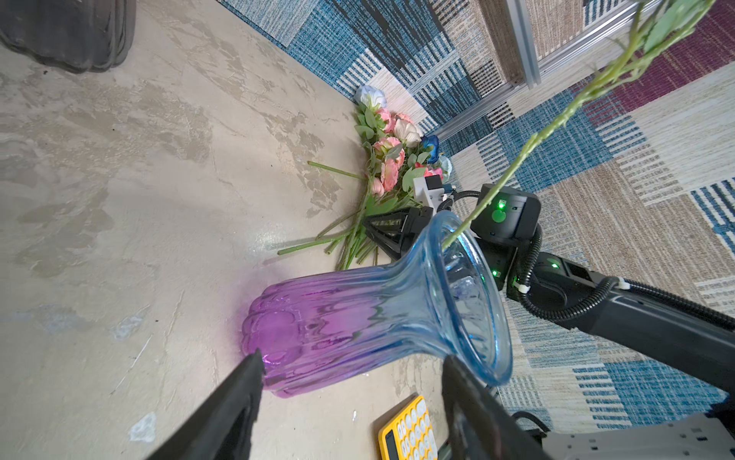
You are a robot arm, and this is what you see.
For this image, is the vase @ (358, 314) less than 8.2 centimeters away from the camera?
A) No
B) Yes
A) No

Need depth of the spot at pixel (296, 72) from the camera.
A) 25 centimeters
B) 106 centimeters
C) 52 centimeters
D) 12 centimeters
C) 52 centimeters

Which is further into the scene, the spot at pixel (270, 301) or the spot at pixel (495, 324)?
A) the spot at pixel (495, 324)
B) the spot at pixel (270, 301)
B) the spot at pixel (270, 301)

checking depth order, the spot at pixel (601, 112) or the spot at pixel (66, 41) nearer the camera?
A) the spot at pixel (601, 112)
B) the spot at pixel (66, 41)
B) the spot at pixel (66, 41)

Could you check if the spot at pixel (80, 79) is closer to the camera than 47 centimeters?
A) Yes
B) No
A) Yes

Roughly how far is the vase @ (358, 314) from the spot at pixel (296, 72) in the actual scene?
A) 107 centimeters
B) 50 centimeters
B) 50 centimeters

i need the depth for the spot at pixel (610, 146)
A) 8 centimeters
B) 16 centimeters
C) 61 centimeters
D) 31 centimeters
C) 61 centimeters

